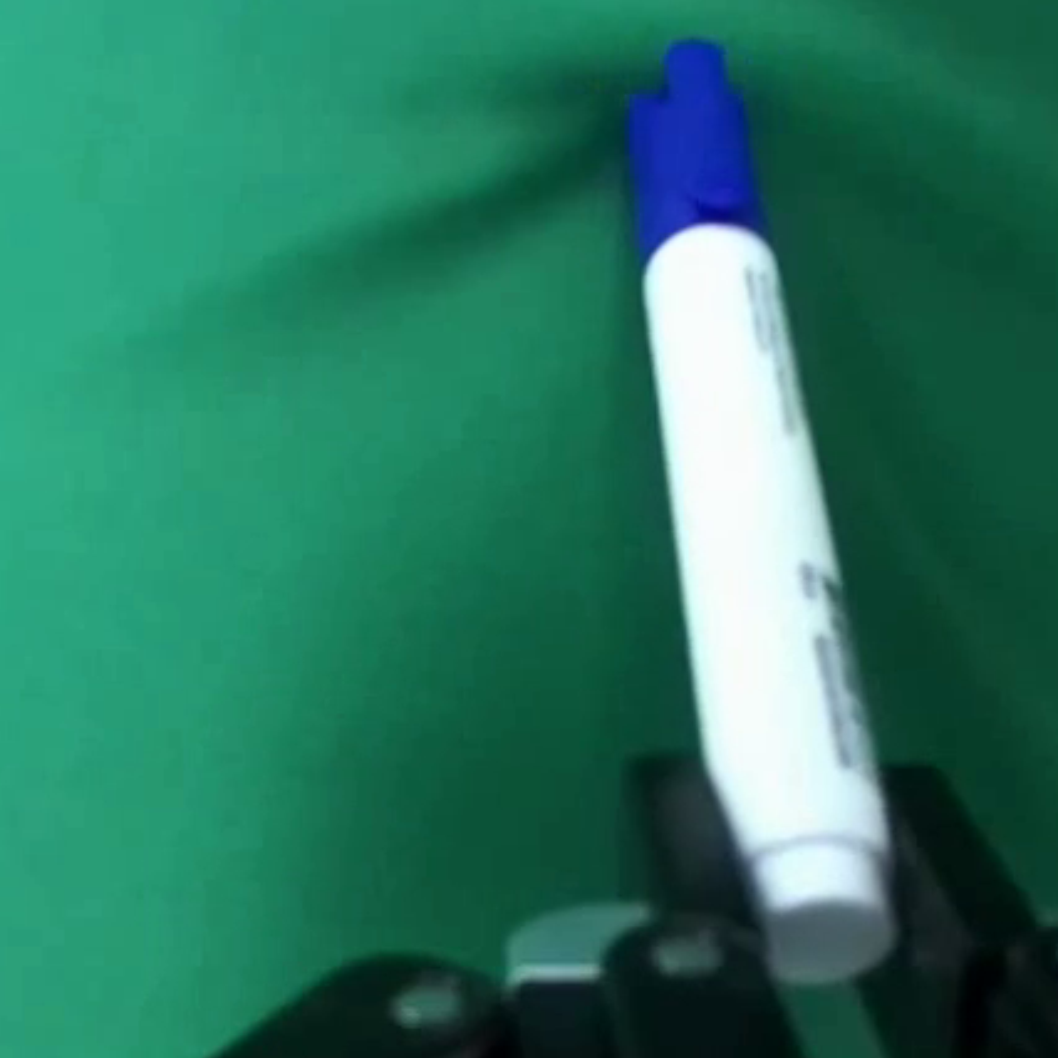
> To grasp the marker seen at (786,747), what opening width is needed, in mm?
15 mm.
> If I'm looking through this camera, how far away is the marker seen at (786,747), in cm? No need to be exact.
16 cm.
